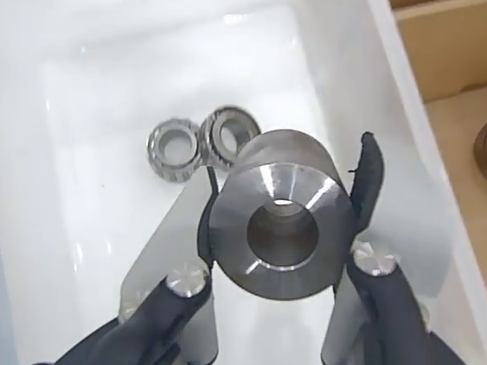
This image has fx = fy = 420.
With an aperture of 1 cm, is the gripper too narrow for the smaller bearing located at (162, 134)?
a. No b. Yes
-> b
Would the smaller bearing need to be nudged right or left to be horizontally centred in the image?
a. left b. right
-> b
